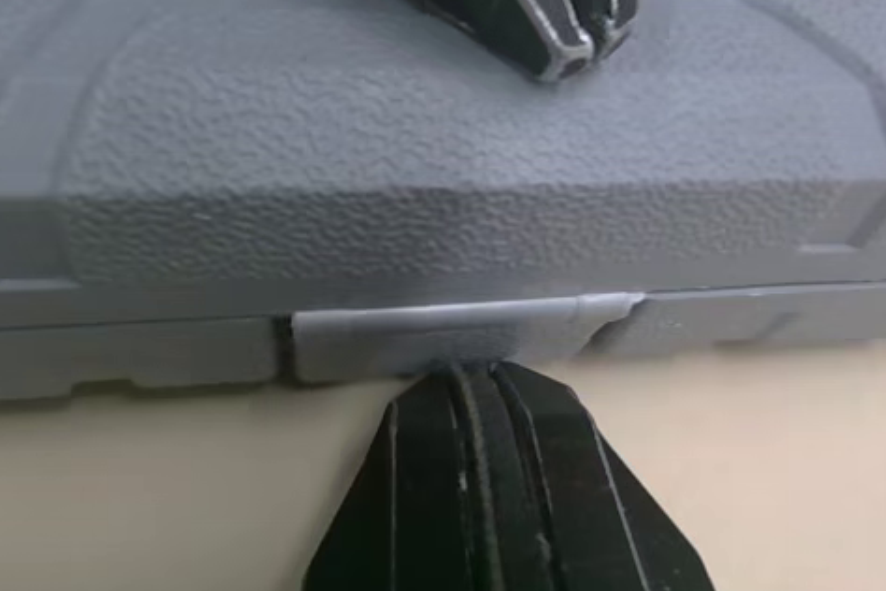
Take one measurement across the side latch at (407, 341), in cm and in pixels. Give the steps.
Actual span ≈ 3.7 cm
Edge pixels: (289, 349), (599, 330)
Apparent span = √((599 - 289)² + (349 - 330)²) = 311 px
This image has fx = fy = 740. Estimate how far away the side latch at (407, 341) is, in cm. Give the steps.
Distance from the camera = focal length × actual span / apparent span = 740 × 3.7 / 311 = 8.8 cm
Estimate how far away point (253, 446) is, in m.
0.094
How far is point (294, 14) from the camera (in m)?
0.069
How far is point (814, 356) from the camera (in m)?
0.115
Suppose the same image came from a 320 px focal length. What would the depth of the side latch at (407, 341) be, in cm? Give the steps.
Distance from the camera = focal length × actual span / apparent span = 320 × 3.7 / 311 = 3.8 cm
